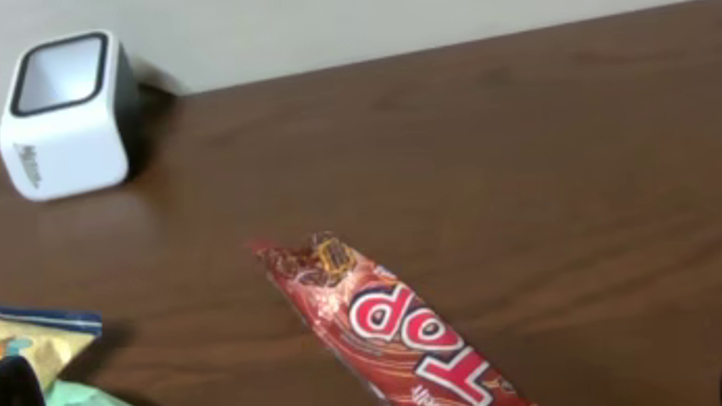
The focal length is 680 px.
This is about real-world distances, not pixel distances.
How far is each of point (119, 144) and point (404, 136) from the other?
0.674 feet

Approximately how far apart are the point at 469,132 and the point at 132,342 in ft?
0.859

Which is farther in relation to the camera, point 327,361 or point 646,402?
point 327,361

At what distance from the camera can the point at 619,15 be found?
59.2cm

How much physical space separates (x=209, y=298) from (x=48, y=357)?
8.9 cm

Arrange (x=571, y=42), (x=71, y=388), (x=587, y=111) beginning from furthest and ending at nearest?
(x=571, y=42)
(x=587, y=111)
(x=71, y=388)

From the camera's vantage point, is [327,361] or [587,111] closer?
[327,361]

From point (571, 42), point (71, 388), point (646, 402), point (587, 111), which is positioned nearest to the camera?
point (646, 402)

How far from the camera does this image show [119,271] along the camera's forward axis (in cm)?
42.7

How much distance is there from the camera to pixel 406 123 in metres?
0.510

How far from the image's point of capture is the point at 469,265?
1.214 ft

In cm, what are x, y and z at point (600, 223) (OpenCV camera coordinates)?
(13.3, 1.1, 37.7)

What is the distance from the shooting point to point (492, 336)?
32.8 cm

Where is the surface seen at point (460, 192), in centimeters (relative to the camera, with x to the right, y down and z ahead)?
(6.3, -0.7, 42.5)

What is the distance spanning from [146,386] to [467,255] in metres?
0.181

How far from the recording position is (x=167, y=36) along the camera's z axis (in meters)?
0.584

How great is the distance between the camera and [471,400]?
0.907 ft

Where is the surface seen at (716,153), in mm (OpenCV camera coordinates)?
(218, -31, 410)

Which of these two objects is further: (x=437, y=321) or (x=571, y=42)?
(x=571, y=42)

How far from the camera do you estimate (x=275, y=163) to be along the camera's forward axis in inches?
19.54

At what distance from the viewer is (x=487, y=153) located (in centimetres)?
45.7

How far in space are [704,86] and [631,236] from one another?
6.96 inches

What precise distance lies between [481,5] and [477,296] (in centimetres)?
31.3
